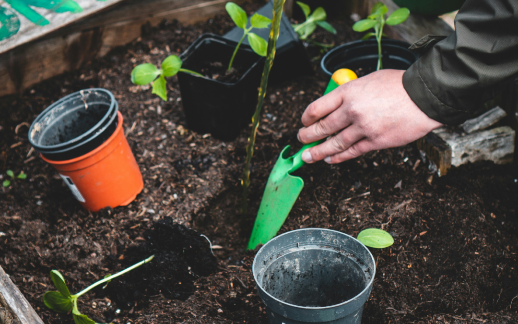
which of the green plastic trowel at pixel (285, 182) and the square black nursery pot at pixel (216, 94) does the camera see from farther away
Looks like the square black nursery pot.
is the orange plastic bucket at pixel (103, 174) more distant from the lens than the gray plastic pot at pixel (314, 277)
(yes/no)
Yes
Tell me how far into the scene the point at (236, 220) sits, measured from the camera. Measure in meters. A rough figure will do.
Roughly 0.65 meters from the viewpoint.
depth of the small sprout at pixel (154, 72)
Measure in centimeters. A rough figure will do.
Estimated at 59 centimeters.
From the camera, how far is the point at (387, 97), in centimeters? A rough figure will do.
48 centimeters or so.
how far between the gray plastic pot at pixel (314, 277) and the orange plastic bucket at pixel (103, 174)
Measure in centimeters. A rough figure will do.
~30 centimeters
